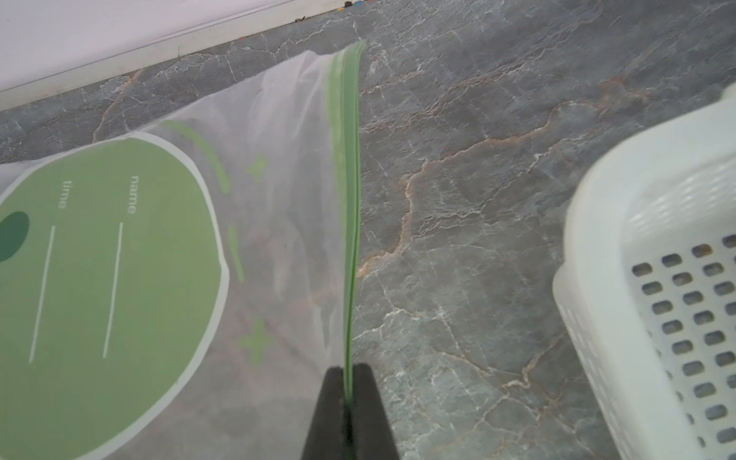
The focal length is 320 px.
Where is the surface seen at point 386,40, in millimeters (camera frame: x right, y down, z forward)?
(13, -129, 222)

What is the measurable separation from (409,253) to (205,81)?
0.629 ft

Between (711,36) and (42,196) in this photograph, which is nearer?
(42,196)

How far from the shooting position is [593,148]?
0.20m

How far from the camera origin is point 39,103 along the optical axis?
23.1 cm

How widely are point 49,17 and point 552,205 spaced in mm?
391

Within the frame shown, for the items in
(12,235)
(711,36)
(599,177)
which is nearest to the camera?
(599,177)

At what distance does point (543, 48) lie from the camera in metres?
0.21

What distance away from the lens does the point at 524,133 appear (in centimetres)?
20.5

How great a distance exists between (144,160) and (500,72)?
244mm

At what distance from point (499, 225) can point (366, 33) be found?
0.16m

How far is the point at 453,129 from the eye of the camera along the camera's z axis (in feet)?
0.69

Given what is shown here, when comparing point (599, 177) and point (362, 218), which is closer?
point (599, 177)

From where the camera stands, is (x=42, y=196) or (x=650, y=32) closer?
(x=42, y=196)

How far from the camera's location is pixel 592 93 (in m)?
0.21

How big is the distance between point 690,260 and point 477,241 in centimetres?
10.8

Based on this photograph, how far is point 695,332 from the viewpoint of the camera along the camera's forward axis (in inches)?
7.24

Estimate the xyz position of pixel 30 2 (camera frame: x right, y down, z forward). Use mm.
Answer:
(-254, -160, 204)

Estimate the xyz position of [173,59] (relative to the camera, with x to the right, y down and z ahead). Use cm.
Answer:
(-15.4, -12.7, 22.9)

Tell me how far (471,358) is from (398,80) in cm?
17.1

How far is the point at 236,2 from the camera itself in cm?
23.5

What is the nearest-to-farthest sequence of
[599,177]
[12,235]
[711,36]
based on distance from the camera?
[599,177], [12,235], [711,36]

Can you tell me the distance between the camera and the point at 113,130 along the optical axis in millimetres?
222
